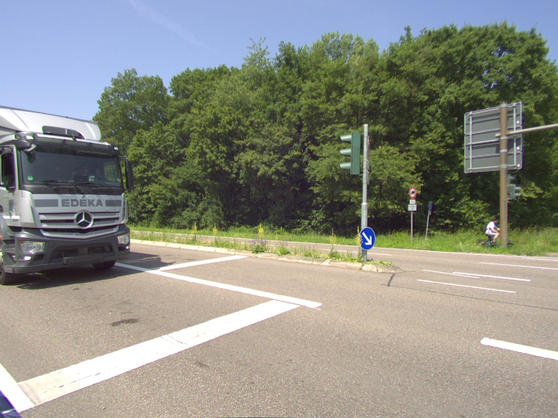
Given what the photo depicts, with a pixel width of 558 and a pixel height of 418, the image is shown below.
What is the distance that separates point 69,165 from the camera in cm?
882

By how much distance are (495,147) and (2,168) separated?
61.9ft

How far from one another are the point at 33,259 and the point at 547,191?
1279 inches

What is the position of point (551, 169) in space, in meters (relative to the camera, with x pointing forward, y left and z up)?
(27.60, -20.44, 2.91)

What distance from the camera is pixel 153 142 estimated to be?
43.9 m

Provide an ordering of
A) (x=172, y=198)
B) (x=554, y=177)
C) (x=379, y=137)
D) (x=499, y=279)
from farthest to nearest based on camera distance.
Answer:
(x=172, y=198)
(x=554, y=177)
(x=379, y=137)
(x=499, y=279)

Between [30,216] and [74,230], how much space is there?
3.17 ft

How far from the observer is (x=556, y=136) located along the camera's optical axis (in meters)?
31.2

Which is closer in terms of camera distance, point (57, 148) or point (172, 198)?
point (57, 148)

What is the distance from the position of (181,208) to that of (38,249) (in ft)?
111

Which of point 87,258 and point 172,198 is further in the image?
point 172,198

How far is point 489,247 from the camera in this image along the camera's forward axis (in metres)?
17.3

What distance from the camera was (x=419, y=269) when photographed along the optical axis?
31.5ft

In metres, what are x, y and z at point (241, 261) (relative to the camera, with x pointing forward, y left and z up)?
(10.07, 1.11, -1.47)

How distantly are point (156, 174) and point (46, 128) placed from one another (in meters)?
37.1

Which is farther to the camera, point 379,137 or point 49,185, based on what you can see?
point 379,137

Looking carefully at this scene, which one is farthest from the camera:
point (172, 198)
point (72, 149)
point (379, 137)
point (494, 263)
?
point (172, 198)

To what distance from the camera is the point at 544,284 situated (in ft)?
24.7

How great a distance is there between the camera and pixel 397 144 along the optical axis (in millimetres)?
25659

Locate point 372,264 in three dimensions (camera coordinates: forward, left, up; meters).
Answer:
(8.75, -2.30, -1.33)

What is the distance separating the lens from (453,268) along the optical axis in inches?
398

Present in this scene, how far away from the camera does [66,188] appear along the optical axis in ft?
23.3

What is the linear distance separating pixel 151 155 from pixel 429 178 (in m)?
33.3
